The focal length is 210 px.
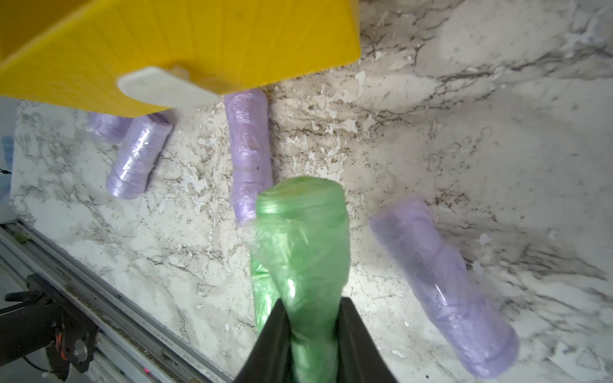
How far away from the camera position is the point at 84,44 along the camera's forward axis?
0.078m

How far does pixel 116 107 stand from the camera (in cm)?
14.0

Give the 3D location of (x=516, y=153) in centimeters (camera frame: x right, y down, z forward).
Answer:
(13.5, -2.2, 13.9)

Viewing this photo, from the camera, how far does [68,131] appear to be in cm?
33.8

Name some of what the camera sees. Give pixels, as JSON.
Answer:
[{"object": "green roll", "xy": [305, 238]}]

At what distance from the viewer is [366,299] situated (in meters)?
0.176

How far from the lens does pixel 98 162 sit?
0.312 metres

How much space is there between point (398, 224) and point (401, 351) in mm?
104

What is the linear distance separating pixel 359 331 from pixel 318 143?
144mm

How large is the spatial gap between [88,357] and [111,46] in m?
0.434

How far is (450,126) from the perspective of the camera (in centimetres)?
15.1

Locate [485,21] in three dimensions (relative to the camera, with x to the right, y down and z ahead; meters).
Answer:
(0.118, -0.105, 0.143)

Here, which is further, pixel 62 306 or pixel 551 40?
pixel 62 306

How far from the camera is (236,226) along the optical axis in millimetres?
223

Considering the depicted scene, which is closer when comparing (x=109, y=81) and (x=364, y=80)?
(x=109, y=81)

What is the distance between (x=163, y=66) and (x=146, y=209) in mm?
241

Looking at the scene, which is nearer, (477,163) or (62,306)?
(477,163)

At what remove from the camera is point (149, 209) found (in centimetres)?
27.3
